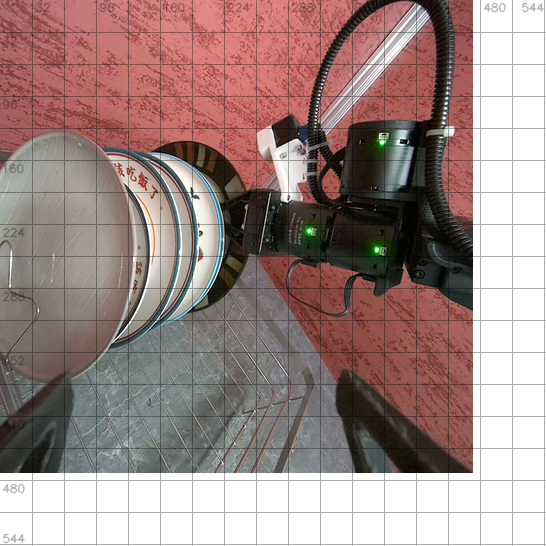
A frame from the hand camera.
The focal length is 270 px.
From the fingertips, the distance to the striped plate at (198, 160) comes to 0.295 m.
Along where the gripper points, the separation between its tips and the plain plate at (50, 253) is 0.158 m.
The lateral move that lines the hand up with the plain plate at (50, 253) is 0.143 m left.
